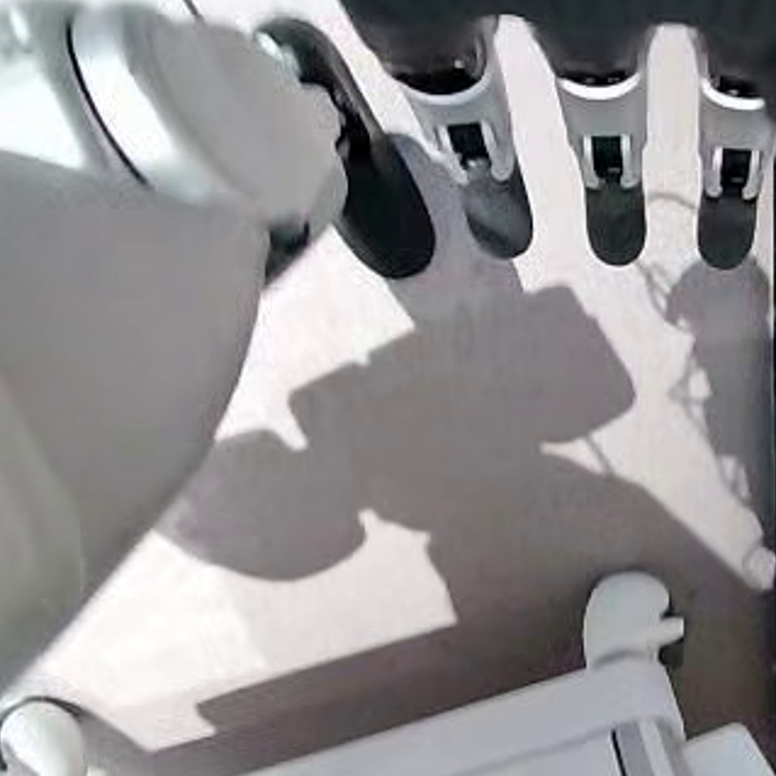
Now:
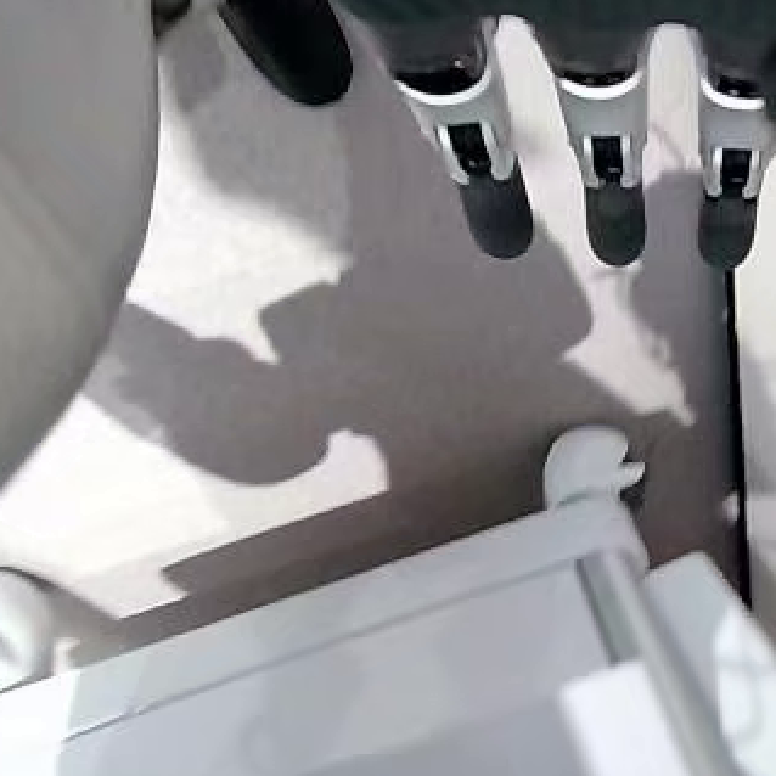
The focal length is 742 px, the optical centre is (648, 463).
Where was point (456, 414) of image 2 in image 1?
[499, 559]
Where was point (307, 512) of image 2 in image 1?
[345, 650]
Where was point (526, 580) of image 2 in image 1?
[559, 748]
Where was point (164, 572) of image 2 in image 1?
[199, 707]
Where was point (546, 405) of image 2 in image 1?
[587, 549]
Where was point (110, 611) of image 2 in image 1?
[144, 744]
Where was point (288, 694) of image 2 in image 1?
out of view
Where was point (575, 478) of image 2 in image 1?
[613, 632]
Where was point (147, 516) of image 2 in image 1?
[190, 651]
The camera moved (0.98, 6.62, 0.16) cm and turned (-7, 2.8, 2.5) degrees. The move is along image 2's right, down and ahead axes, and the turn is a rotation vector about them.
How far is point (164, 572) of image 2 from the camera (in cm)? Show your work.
Same point in image 1: (199, 707)
Lens distortion: too large to triangulate
Depth: about 82.3 cm
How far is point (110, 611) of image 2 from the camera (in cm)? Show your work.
Same point in image 1: (144, 744)
Lens distortion: too large to triangulate
Depth: about 82.9 cm
